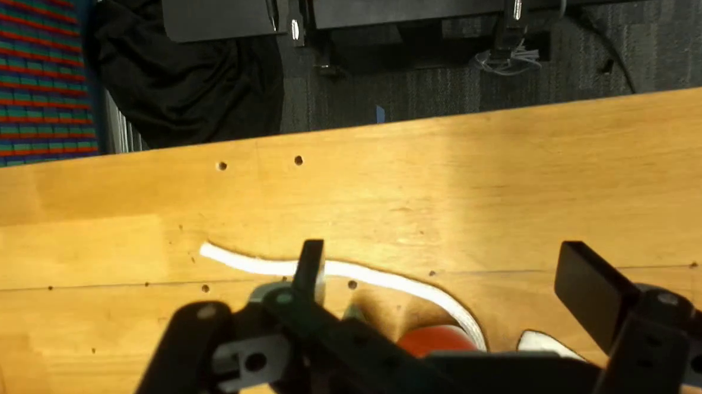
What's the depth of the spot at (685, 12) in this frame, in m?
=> The spot at (685, 12) sits about 1.075 meters away.
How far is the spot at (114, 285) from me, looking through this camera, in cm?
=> Looks like 48.6 centimeters.
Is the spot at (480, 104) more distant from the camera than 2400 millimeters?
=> no
